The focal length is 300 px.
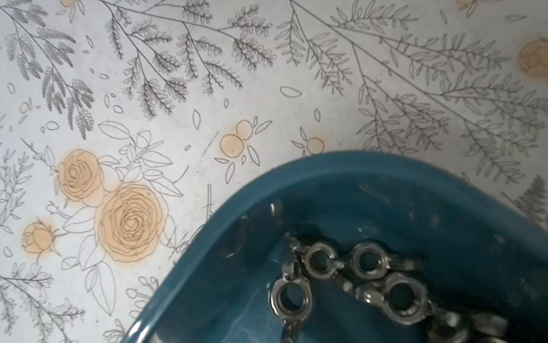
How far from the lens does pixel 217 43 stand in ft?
0.549

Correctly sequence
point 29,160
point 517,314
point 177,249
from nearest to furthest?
point 517,314 → point 177,249 → point 29,160

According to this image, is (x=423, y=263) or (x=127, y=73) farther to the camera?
(x=127, y=73)

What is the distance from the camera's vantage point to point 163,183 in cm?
15.7

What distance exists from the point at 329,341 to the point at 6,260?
178mm

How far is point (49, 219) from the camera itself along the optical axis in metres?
0.163

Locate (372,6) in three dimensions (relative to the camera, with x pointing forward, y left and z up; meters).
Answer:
(0.157, -0.049, 0.076)

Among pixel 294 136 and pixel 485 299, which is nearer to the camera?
pixel 485 299

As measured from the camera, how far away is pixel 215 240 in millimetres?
78

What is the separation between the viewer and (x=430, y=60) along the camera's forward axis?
0.481 feet

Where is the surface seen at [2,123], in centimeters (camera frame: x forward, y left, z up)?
(18.1, 16.2, 2.6)

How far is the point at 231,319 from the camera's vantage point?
0.129 meters

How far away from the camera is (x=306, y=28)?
16.0cm

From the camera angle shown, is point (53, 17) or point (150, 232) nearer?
point (150, 232)

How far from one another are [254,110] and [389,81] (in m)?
0.067

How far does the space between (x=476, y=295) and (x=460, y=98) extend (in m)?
0.081

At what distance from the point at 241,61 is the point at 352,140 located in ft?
0.229

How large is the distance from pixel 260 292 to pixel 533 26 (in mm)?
167

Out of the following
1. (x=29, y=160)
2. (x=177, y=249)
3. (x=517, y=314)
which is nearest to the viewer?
(x=517, y=314)

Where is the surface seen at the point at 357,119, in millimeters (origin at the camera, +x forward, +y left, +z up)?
(147, -40, 23)

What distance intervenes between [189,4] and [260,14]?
4.2 cm

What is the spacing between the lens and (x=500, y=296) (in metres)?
0.110

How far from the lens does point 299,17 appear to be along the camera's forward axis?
0.533 feet
